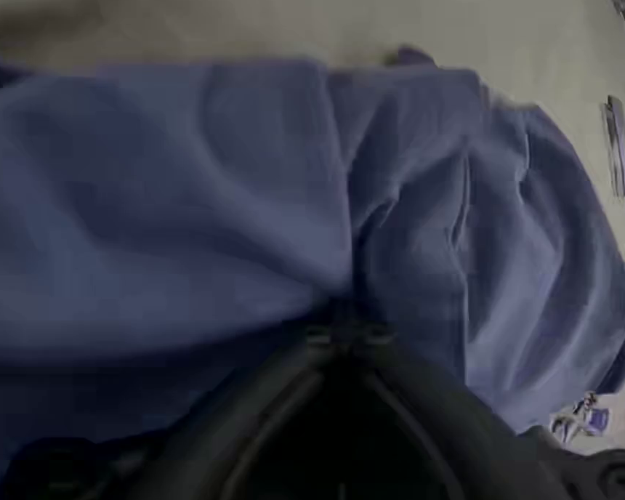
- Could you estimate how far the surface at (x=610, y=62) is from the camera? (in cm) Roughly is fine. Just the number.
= 49
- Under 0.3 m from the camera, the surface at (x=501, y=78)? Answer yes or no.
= Yes
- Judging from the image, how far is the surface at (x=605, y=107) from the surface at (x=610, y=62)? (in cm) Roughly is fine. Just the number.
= 13
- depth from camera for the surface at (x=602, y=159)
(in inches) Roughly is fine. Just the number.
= 16
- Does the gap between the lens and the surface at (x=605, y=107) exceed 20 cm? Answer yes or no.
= Yes
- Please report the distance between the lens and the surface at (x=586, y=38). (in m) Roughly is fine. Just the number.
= 0.41
